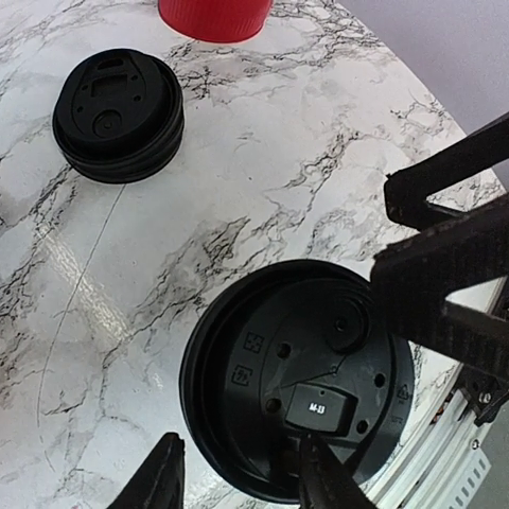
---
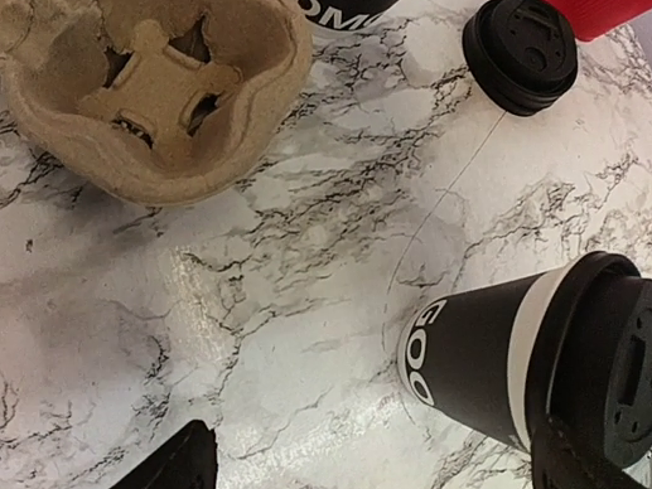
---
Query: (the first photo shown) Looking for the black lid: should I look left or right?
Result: Left.
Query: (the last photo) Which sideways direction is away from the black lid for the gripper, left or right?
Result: Left.
